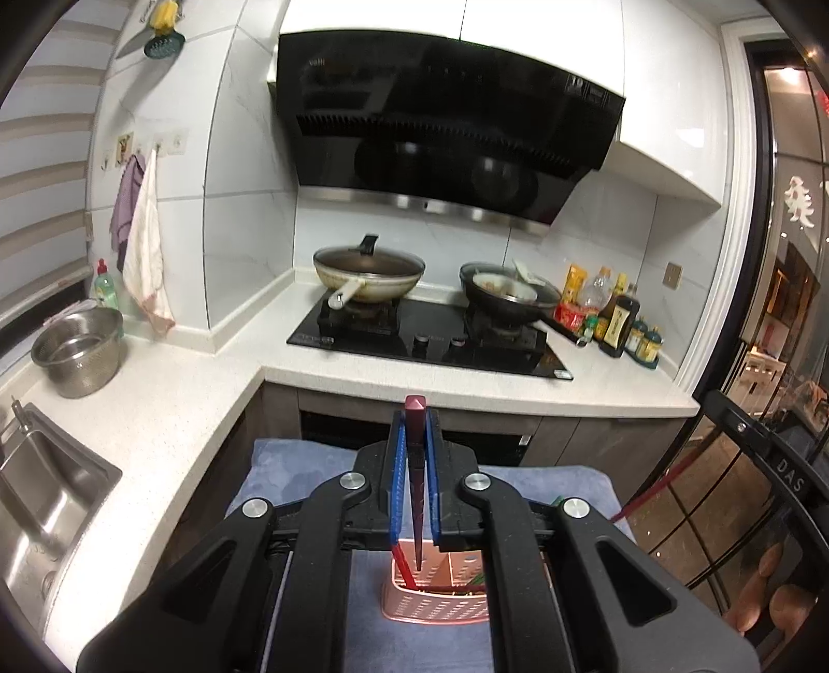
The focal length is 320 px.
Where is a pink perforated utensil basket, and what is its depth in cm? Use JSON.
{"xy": [444, 603], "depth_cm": 23.8}
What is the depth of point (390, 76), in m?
0.570
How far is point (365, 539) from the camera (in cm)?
6.6
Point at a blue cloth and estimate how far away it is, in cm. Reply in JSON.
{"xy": [289, 468], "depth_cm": 48.1}
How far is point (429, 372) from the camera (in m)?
0.736
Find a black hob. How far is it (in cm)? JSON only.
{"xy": [439, 342], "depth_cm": 87.5}
